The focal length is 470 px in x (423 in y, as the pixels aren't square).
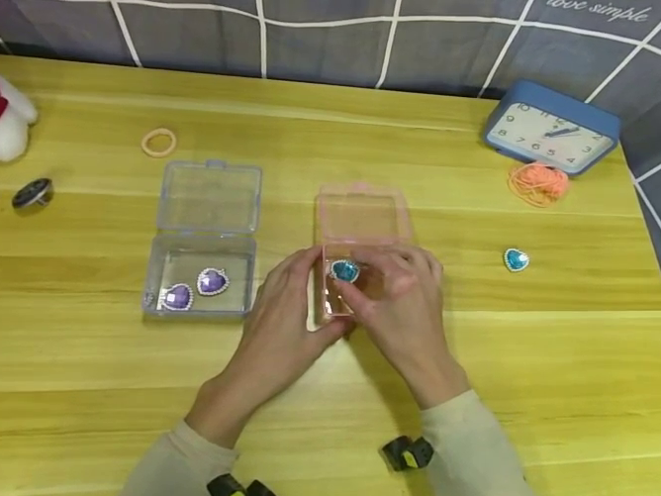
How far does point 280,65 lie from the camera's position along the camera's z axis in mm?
594

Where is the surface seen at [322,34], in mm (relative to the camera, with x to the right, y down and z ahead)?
(-10, -282, 543)

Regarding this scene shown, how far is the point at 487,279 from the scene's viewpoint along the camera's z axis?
558mm

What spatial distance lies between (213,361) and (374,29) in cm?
44.5

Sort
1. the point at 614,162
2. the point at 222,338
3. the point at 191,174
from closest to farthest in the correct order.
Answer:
the point at 222,338, the point at 191,174, the point at 614,162

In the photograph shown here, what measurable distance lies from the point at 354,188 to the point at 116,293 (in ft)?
0.93

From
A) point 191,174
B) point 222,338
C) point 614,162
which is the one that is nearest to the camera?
point 222,338

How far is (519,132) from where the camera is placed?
1.939 ft

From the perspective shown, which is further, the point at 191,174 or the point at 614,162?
the point at 614,162

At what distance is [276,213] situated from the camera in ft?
1.80

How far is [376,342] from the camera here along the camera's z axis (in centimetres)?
43.9

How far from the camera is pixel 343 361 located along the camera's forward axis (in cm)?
50.7

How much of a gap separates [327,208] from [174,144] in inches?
7.80

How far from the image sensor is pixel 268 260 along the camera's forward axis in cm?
53.9

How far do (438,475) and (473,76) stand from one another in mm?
537

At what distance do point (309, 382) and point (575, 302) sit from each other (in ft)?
1.09

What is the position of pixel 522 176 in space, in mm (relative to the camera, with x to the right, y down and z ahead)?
(251, -103, 599)

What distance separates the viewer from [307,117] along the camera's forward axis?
1.988 feet

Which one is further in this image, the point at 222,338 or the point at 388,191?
the point at 388,191

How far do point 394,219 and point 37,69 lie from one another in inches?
18.77

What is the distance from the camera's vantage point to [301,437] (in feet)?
1.54

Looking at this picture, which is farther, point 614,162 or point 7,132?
point 614,162

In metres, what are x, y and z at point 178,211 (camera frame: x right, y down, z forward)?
(-0.173, -0.047, 0.550)
